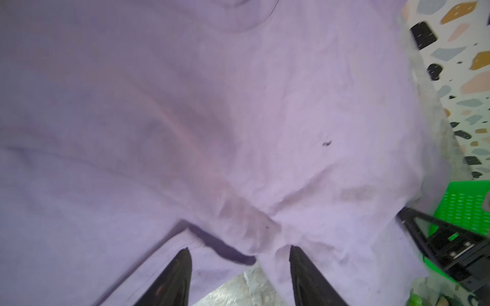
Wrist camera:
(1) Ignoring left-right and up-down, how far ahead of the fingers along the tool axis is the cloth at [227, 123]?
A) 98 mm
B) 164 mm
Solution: A)
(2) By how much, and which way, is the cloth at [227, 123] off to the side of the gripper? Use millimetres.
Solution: Left by 12 mm.
